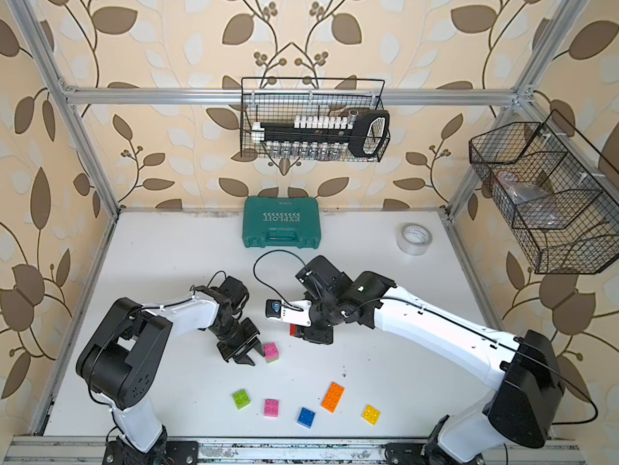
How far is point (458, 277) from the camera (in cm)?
107.7
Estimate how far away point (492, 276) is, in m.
1.071
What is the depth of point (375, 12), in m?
0.794
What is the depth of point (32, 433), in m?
0.842
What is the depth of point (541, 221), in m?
0.743
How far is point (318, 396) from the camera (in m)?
0.844
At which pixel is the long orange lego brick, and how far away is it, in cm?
(332, 394), 83.8 cm
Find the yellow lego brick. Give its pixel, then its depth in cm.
(370, 414), 81.4 cm
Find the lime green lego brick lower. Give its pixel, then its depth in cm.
(241, 399), 82.4 cm
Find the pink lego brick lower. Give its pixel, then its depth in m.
(271, 405), 0.820 m
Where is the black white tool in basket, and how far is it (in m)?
(367, 133), 0.852 m
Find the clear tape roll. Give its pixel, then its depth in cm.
(413, 238), 114.4 cm
